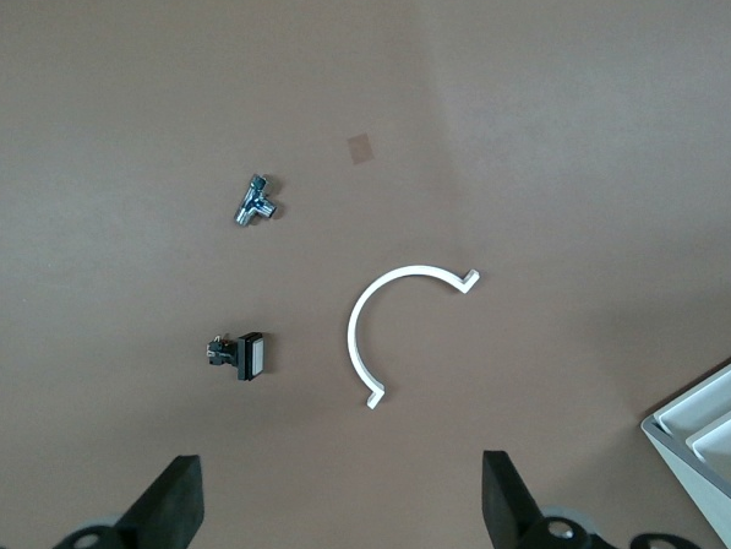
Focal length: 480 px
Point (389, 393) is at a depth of 56.3 cm.
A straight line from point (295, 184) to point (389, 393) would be 26.8 cm long.
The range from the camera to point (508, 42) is 51.6 cm.
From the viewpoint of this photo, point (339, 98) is 53.0 cm away.
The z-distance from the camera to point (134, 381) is 57.7 cm.
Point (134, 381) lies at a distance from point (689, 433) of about 65.3 cm.
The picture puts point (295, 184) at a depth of 54.3 cm.
